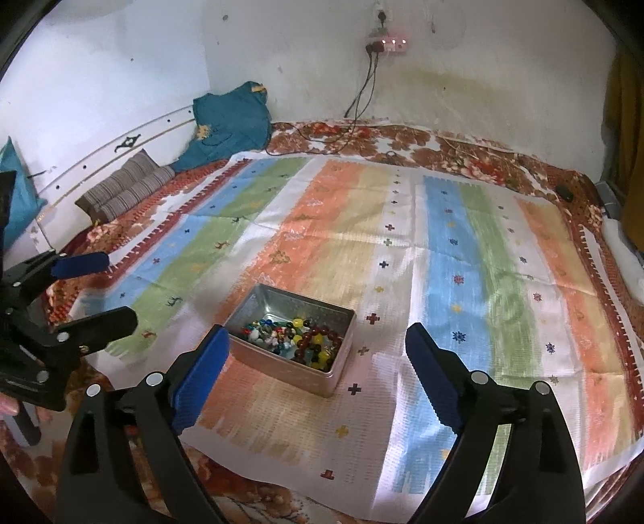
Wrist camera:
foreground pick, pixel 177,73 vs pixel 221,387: pixel 221,387
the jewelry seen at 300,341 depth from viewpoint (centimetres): 31.5
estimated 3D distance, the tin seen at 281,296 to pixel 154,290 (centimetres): 27.7
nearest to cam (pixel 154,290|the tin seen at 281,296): tin seen at 281,296
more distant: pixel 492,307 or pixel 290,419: pixel 492,307
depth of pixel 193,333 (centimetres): 32.9
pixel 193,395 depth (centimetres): 7.4
